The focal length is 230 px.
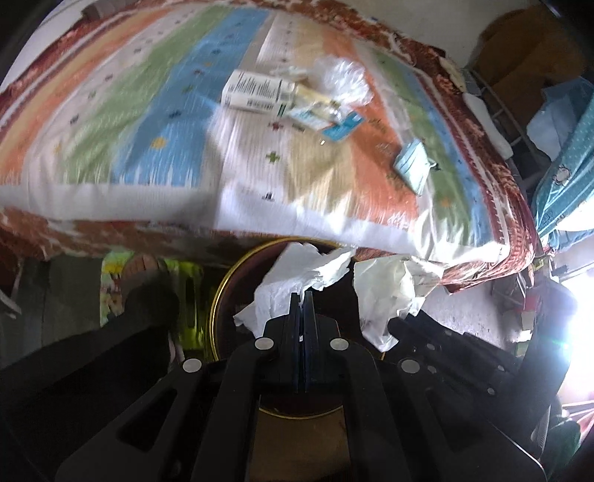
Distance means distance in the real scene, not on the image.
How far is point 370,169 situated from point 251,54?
0.343 meters

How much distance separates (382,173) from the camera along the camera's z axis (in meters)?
0.320

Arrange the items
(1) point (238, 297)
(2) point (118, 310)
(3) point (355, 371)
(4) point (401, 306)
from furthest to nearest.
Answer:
(2) point (118, 310), (1) point (238, 297), (4) point (401, 306), (3) point (355, 371)

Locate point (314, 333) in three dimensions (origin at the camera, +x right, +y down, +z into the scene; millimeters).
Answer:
(6, 35, 87)

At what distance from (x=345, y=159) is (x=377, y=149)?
9.4 centimetres

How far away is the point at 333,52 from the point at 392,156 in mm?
385

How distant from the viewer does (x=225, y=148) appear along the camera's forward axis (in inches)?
9.04

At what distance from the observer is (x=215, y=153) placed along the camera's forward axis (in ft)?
0.738

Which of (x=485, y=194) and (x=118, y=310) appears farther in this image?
(x=485, y=194)

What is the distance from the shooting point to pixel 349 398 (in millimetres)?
53

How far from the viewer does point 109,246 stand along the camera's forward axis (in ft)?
1.169

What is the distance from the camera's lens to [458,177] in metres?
0.421

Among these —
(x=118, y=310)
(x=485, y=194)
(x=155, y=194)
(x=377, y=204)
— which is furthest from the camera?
(x=485, y=194)

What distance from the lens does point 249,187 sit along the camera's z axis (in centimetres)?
23.2

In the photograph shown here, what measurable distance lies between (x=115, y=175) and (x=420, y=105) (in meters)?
0.726

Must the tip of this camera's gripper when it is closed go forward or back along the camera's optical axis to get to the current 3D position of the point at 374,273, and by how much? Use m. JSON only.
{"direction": "forward", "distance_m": 0.059}

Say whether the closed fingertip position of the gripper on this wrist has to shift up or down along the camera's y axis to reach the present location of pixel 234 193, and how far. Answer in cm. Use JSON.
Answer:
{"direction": "up", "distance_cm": 8.9}

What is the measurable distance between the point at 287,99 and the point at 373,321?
293mm

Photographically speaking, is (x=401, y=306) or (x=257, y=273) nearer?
(x=401, y=306)

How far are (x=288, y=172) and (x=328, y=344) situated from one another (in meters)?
0.216

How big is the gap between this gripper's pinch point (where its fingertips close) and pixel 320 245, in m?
0.178

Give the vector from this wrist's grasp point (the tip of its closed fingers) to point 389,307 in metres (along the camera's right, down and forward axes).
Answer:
(0.076, 0.019, 0.049)

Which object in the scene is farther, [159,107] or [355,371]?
[159,107]

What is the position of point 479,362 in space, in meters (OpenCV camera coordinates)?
(0.141, 0.093, 0.120)

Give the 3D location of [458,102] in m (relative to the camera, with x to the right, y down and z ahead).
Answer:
(0.752, -0.680, 0.728)

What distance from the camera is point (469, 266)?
1.411 ft

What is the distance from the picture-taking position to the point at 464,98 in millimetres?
743
